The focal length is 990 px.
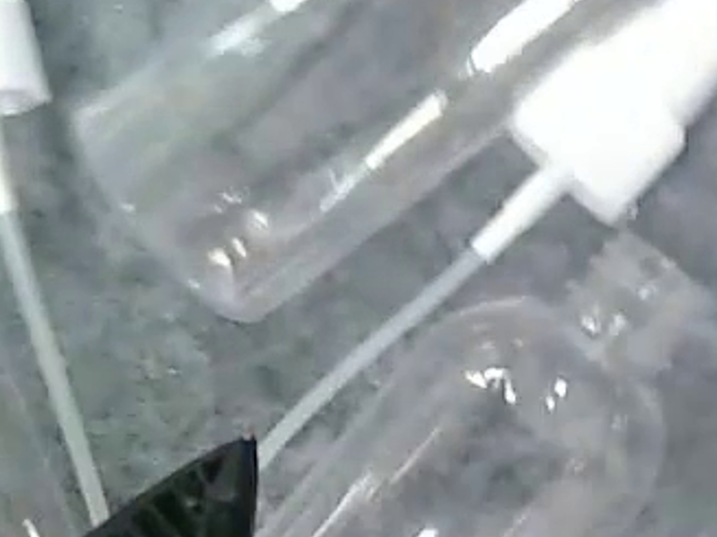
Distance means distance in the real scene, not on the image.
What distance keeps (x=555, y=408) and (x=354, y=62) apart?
7.2 centimetres

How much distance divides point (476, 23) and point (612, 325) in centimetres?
5.8

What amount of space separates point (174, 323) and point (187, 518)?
7.3cm

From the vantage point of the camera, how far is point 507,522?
18.4 cm

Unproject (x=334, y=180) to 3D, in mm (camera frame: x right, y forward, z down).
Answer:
(-4, 178, -16)

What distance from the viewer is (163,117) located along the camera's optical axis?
0.180 meters

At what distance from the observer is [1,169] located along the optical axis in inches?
6.60

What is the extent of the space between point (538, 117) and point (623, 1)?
2.3 centimetres

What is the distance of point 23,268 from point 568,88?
10.2 centimetres

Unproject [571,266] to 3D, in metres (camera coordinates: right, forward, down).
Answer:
(0.038, 0.178, 0.000)

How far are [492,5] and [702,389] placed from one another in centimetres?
7.6

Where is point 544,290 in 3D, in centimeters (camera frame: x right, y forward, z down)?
(3.3, 17.8, 0.4)

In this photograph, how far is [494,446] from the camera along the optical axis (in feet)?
0.599

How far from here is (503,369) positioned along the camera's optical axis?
181 millimetres

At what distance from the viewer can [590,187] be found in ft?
0.563

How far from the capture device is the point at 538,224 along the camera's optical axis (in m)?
0.177

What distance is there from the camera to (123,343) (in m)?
0.188

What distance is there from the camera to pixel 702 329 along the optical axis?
0.177m
